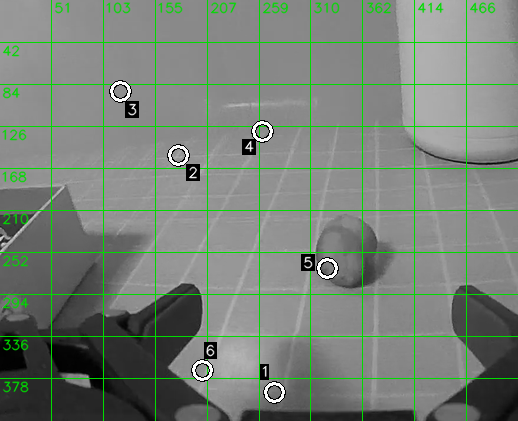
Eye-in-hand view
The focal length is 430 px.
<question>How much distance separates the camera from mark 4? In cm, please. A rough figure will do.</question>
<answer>43</answer>
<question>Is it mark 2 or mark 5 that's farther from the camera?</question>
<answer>mark 2</answer>
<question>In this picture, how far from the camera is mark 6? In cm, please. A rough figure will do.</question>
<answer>19</answer>
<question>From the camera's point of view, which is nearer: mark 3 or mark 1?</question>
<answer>mark 1</answer>
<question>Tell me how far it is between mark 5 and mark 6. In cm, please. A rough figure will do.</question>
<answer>8</answer>
